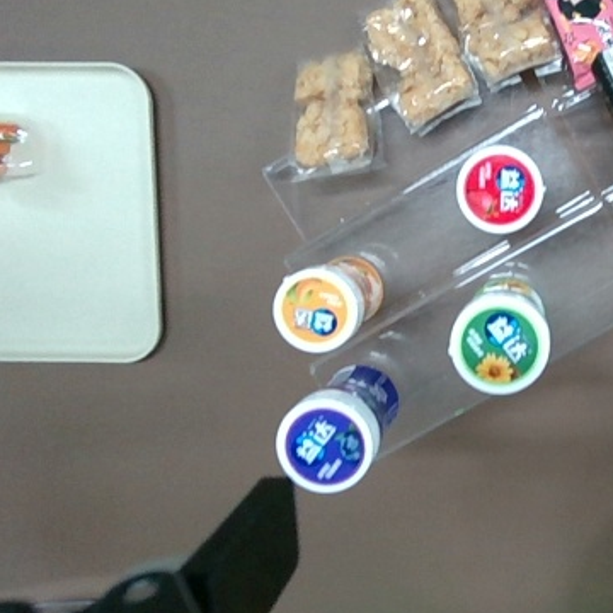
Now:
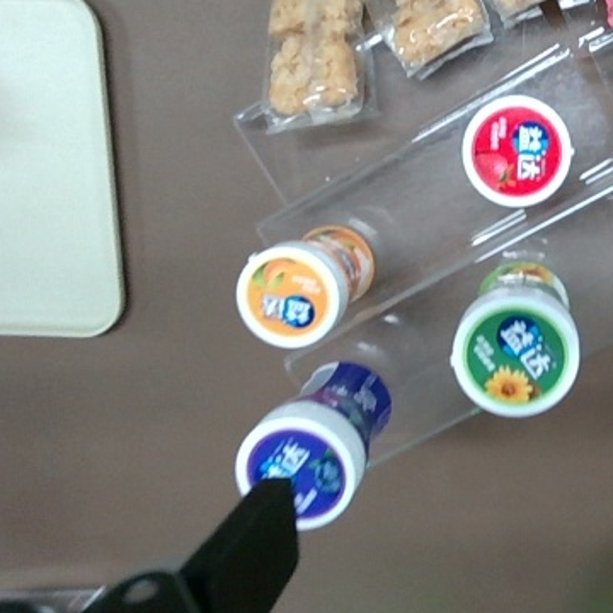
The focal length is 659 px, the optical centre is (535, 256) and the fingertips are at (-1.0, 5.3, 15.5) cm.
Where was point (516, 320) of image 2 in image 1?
[500, 316]
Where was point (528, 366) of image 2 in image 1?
[509, 353]
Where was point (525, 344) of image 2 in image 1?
[506, 335]
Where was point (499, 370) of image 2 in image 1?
[487, 356]
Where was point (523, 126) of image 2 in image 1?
[504, 169]
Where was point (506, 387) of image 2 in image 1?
[492, 370]
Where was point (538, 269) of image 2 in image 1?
[519, 284]
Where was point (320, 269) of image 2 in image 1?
[342, 287]
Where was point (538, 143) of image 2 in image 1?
[517, 182]
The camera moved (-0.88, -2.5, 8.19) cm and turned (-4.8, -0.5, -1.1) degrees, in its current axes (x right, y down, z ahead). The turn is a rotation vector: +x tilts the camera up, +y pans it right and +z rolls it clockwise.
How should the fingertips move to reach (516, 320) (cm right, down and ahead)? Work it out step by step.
Same point in image 1: (500, 316)
Lens distortion: small
With the camera's turn undone = (500, 316) rotated by (4.8, 0.5, 1.1) degrees = (505, 260)
Disparity in y = 260 - 320 = -60 px
Pixels from centre = 260 - 256 = 4 px
Depth = (focal length · move down - pixels from centre · move ahead) / disparity = (659 · (-2.5) - 4 · 8.19) / (-60) = (-1647.5 - 32.76) / (-60) = -1680.26 / (-60) = 28.0 cm
Right of the camera = (x - centre x) · depth / focal length = (516 - 535) · 28.0 / 659 = -0.8 cm
Down from the camera = (y - centre y) · depth / focal length = (320 - 256) · 28.0 / 659 = 2.7 cm
From the fingertips = (right, down, depth) - fingertips = (-0.8, 2.7, 28.0) - (-1.0, 5.3, 15.5) = (0.2, -2.6, 12.5) cm
If I closed now, would that point be between the fingertips? no
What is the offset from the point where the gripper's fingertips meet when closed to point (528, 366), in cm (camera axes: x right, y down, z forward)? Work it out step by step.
Same point in image 1: (509, 353)
Lens distortion: small
With the camera's turn undone = (509, 353) rotated by (4.8, 0.5, 1.1) degrees = (514, 297)
Disparity in y = 297 - 366 = -69 px
Pixels from centre = 297 - 256 = 41 px
Depth = (focal length · move down - pixels from centre · move ahead) / disparity = (659 · (-2.5) - 41 · 8.19) / (-69) = (-1647.5 - 335.79) / (-69) = -1983.29 / (-69) = 28.7 cm
Right of the camera = (x - centre x) · depth / focal length = (528 - 535) · 28.7 / 659 = -0.3 cm
Down from the camera = (y - centre y) · depth / focal length = (366 - 256) · 28.7 / 659 = 4.8 cm
From the fingertips = (right, down, depth) - fingertips = (-0.3, 4.8, 28.7) - (-1.0, 5.3, 15.5) = (0.7, -0.5, 13.2) cm
If I closed now, would that point be between the fingertips? no
